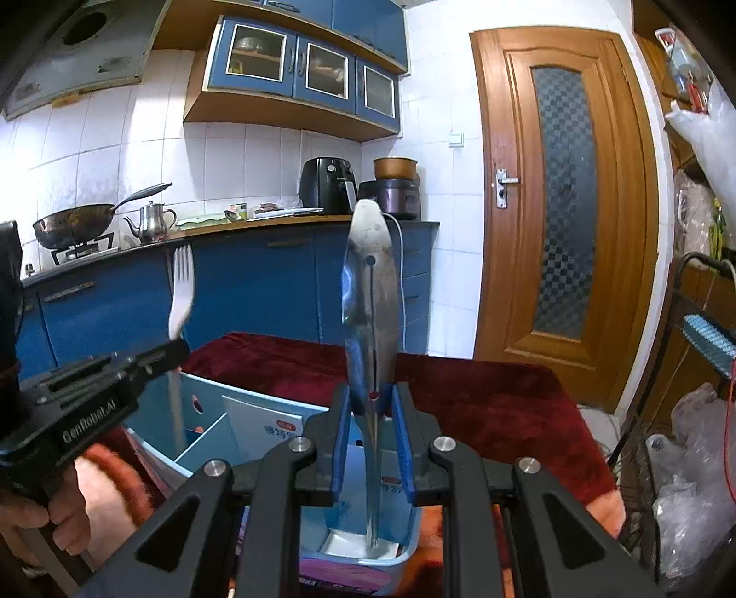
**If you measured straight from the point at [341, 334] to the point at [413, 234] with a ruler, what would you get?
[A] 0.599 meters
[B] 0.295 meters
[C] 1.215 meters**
A

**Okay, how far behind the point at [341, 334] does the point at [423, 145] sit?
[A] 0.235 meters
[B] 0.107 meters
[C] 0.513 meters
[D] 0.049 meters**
A

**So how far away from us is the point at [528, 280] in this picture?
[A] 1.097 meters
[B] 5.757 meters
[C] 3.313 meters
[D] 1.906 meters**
A

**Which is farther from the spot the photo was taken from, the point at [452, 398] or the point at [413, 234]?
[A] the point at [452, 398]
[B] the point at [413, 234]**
B

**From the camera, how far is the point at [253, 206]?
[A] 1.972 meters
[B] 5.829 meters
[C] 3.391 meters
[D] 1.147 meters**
D

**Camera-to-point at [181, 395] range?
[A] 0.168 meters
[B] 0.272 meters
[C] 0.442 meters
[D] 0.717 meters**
A

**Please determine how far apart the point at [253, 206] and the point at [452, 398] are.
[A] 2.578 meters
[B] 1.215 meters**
B

